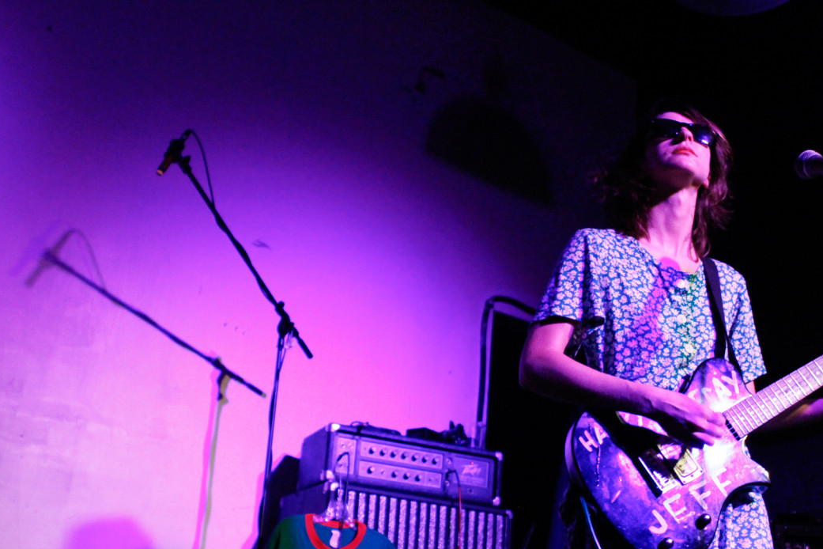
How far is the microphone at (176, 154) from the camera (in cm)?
328.7
